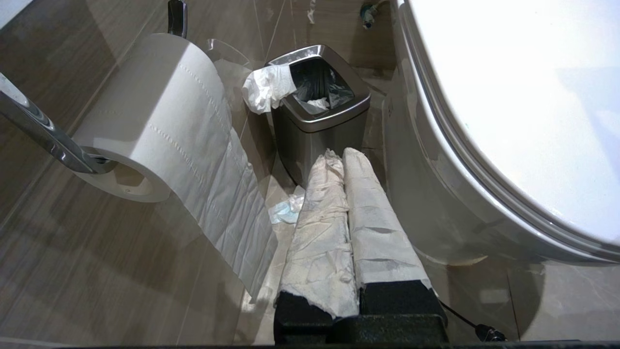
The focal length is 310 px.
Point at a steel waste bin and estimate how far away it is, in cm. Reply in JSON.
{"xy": [320, 120], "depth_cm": 60.7}
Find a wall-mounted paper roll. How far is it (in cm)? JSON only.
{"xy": [155, 120], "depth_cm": 16.7}
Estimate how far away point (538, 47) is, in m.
0.453
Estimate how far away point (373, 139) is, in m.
0.985
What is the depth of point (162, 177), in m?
0.165
